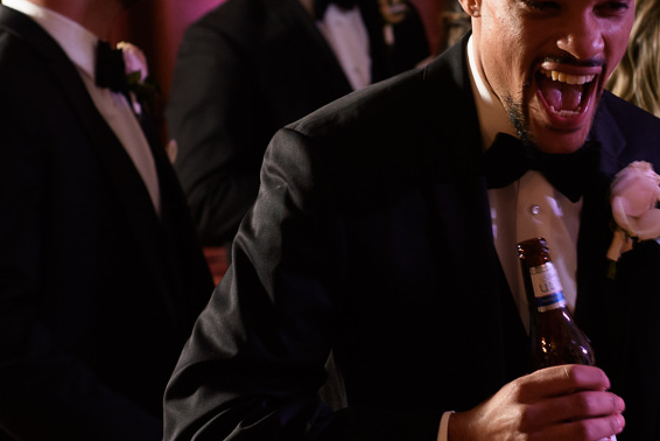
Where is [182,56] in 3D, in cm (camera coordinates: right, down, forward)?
(-40, -44, 341)

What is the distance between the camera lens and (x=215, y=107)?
10.6 ft

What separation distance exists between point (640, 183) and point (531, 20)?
0.23 m

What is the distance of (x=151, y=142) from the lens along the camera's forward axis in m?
2.37

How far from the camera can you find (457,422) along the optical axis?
1342mm

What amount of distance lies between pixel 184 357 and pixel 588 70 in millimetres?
549

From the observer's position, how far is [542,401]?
1249 millimetres

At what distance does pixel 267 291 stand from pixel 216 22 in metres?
2.08

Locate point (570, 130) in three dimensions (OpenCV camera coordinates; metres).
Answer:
(0.27, -0.10, 1.41)

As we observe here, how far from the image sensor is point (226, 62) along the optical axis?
10.8ft

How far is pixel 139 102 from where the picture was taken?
2.42 m

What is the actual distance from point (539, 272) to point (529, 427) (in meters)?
0.18

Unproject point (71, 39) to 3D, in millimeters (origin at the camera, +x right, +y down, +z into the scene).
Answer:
(-465, -326, 2264)

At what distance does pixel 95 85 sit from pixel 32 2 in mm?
191

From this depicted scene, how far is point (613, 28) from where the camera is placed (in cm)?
137

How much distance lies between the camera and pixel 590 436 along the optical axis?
125cm

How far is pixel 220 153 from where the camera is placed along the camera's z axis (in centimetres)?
317
